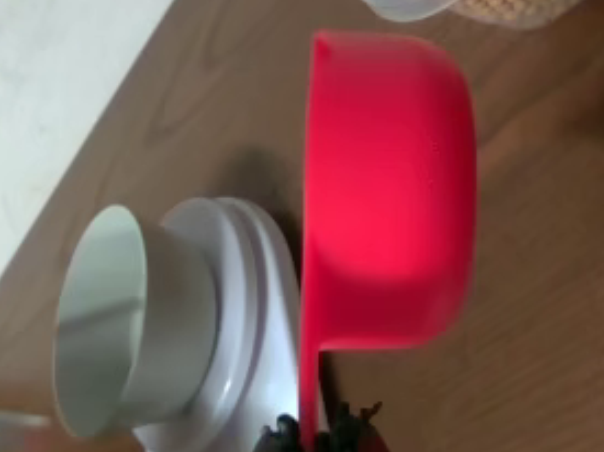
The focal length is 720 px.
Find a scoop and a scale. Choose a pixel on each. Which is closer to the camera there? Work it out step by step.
Scoop: pixel (389, 128), depth ~ 10.0 cm
Scale: pixel (200, 444), depth ~ 37.1 cm
Depths: 10.0 < 37.1
Closer to the camera: scoop
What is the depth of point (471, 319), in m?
0.277
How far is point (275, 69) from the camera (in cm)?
43.7
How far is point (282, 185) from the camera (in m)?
0.406
